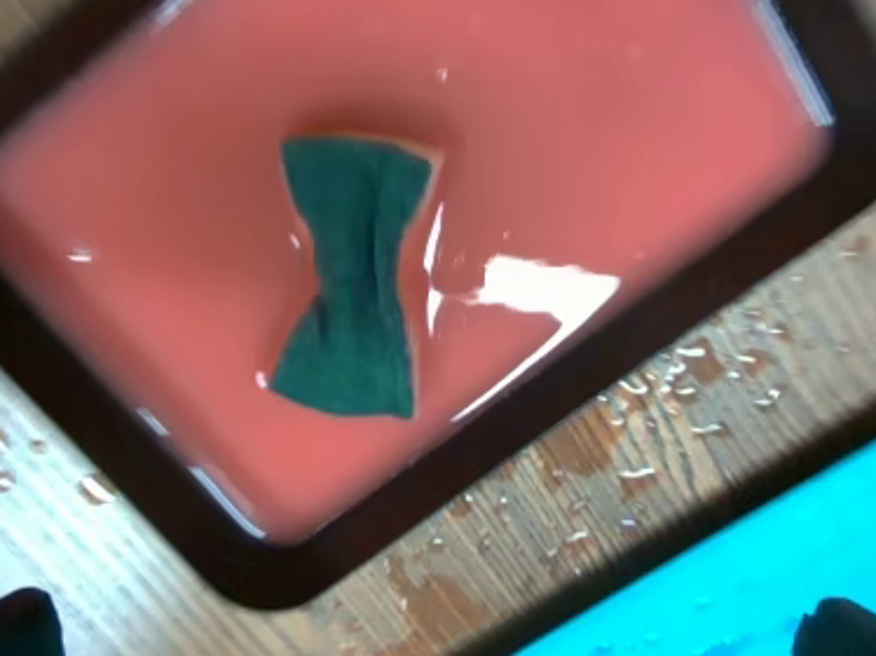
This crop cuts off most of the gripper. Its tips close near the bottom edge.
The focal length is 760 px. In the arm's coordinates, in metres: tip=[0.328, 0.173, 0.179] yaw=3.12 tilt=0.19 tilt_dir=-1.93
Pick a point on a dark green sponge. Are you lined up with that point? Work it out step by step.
Dark green sponge: pixel (354, 272)
Going straight down, the gripper lands at: (396, 335)
Gap right in the picture: about -0.013 m
Gap up in the picture: about 0.021 m
Picture right, in the arm's axes = (cos(yaw), sin(yaw)) = (cos(3.12), sin(3.12)) = (-1.000, 0.022)
Picture up, in the arm's axes = (-sin(yaw), cos(yaw)) = (-0.022, -1.000)
Move = gap right * picture right + gap up * picture up = -0.013 * (-1.000, 0.022) + 0.021 * (-0.022, -1.000) = (0.013, -0.021) m
Goal = tip + move = (0.328, 0.173) + (0.013, -0.021) = (0.341, 0.152) m
Length of the move = sqrt(0.013^2 + (-0.021)^2) = 0.025 m
Lined up (within 0.02 m)? 0.025 >= 0.02, so no
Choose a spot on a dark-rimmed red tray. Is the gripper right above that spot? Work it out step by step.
Dark-rimmed red tray: pixel (617, 151)
Going straight down, the gripper lands at: (396, 335)
Gap right in the picture: about 0.074 m
Gap up in the picture: about 0.060 m
Picture right, in the arm's axes = (cos(yaw), sin(yaw)) = (cos(3.12), sin(3.12)) = (-1.000, 0.022)
Picture up, in the arm's axes = (-sin(yaw), cos(yaw)) = (-0.022, -1.000)
Move = gap right * picture right + gap up * picture up = 0.074 * (-1.000, 0.022) + 0.060 * (-0.022, -1.000) = (-0.075, -0.058) m
Goal = tip + move = (0.328, 0.173) + (-0.075, -0.058) = (0.253, 0.115) m
Length of the move = sqrt((-0.075)^2 + (-0.058)^2) = 0.095 m
Lined up (within 0.02 m)? 0.095 >= 0.02, so no
